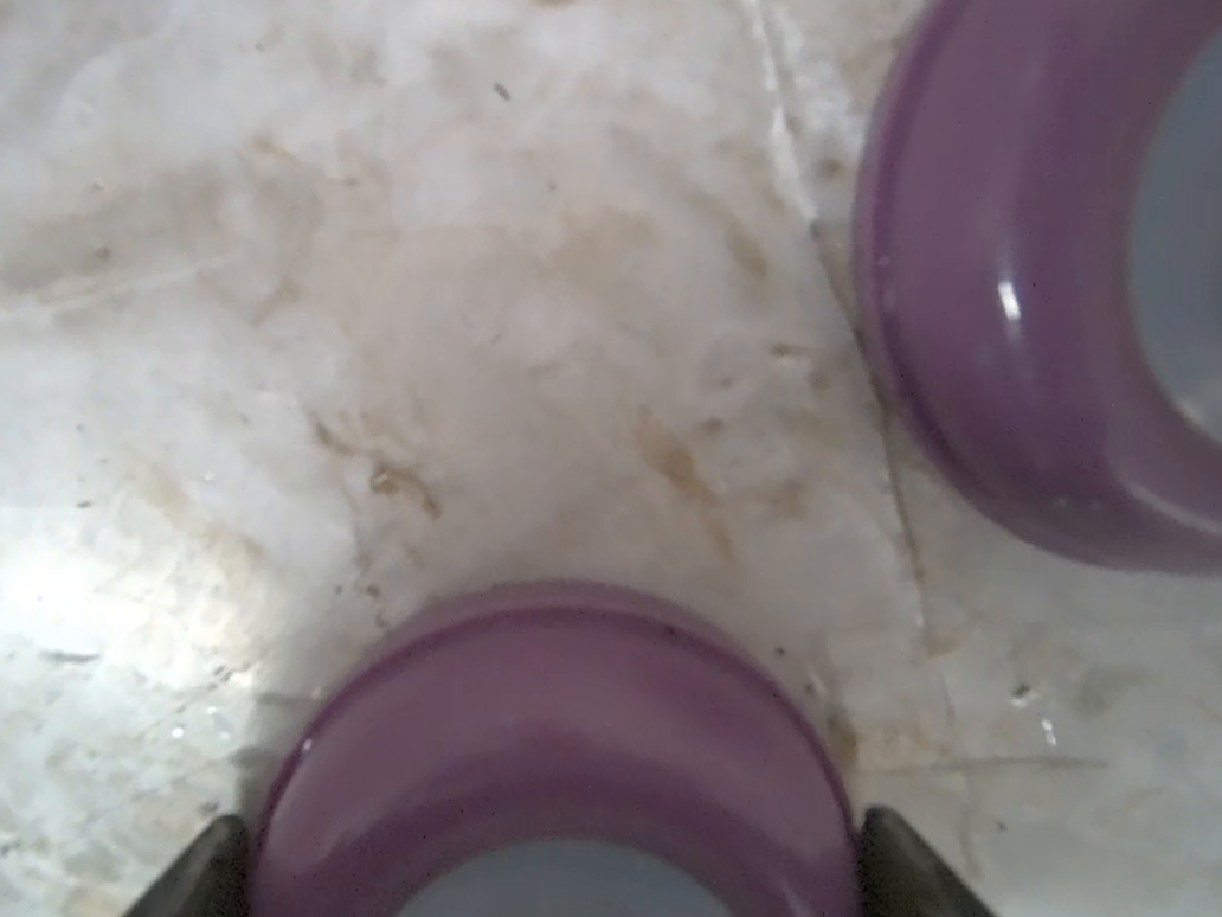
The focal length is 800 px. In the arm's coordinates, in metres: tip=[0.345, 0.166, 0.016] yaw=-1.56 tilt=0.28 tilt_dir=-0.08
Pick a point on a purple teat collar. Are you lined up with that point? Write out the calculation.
Purple teat collar: pixel (548, 683)
Going straight down, the gripper lands at: (565, 858)
Error right in the picture ≈ -0.002 m
Error up in the picture ≈ 0.028 m
Picture right, in the arm's axes = (cos(yaw), sin(yaw)) = (cos(-1.56), sin(-1.56)) = (0.011, -1.000)
Picture up, in the arm's axes = (-sin(yaw), cos(yaw)) = (1.000, 0.011)
Move = error right × picture right + error up × picture up = -0.002 × (0.011, -1.000) + 0.028 × (1.000, 0.011) = (0.028, 0.002) m
New position = tip + move = (0.345, 0.166) + (0.028, 0.002) = (0.373, 0.168) m
Distance to move = √(0.028² + 0.002²) = 0.028 m
Lined up (within 0.02 m)? 0.028 ≥ 0.02, so no
